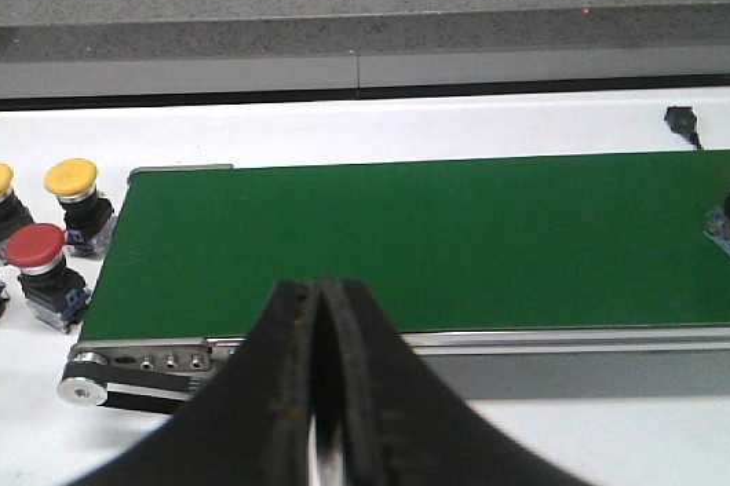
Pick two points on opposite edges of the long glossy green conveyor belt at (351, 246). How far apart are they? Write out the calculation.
True span ~ 38.1 cm
Edge pixels: (110, 253), (706, 237)
Span in the image = sqrt((706 - 110)**2 + (253 - 237)**2) = 596 px
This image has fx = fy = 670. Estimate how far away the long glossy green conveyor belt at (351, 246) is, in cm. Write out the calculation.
Depth = focal length * true span / span in the image = 670 * 38.1 / 596 = 42.8 cm
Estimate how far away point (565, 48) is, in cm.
64.0
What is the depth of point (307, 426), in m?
0.08
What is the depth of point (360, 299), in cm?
10.7
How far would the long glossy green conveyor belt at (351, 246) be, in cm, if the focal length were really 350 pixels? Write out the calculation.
Depth = focal length * true span / span in the image = 350 * 38.1 / 596 = 22.4 cm
